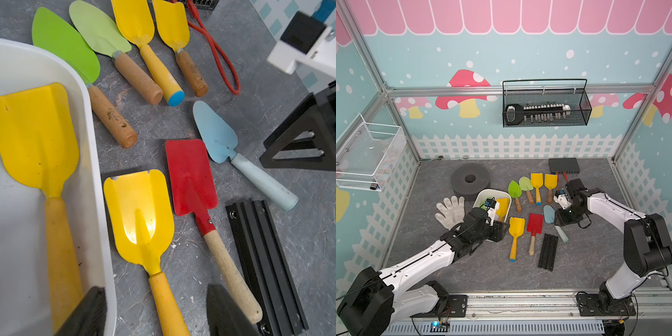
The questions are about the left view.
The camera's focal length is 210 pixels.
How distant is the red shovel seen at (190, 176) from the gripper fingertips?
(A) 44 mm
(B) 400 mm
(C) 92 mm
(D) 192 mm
D
